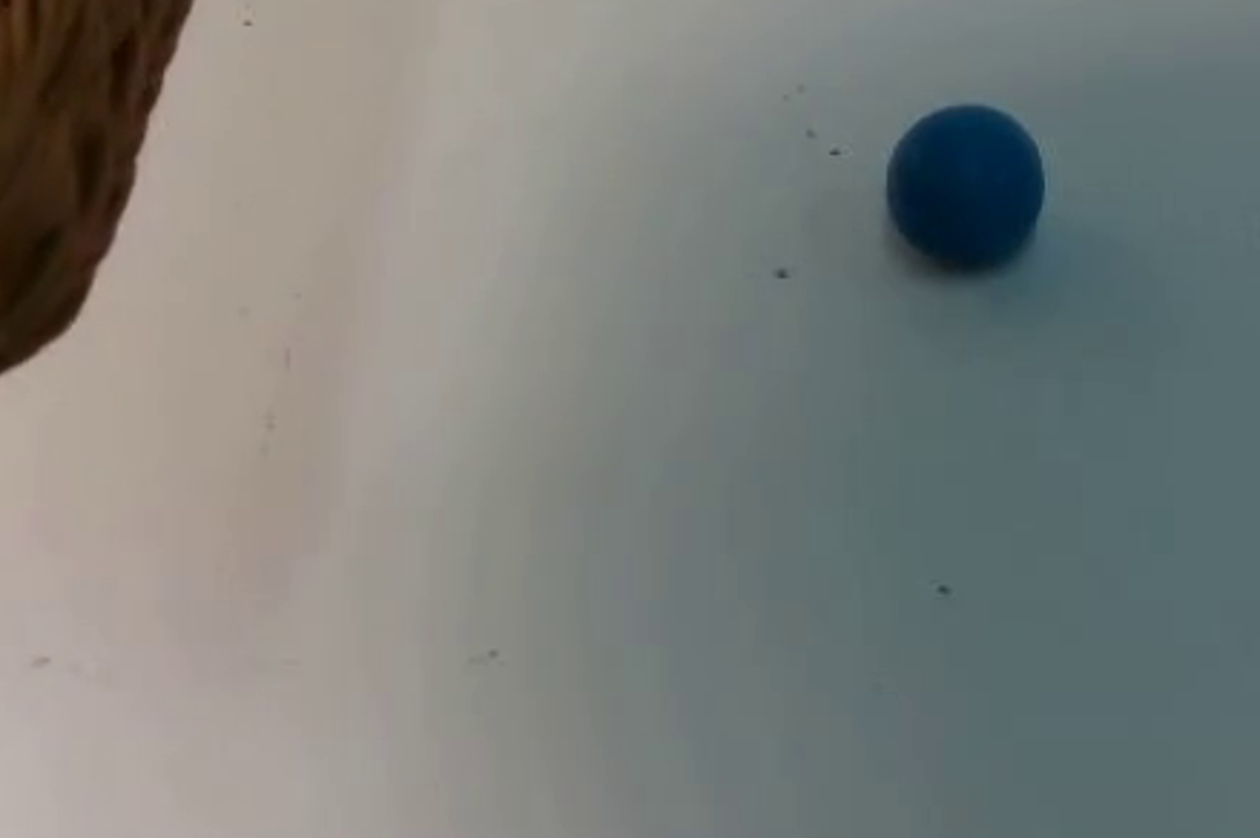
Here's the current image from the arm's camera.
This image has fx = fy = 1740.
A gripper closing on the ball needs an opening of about 4.3cm.
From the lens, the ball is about 46.1cm away.
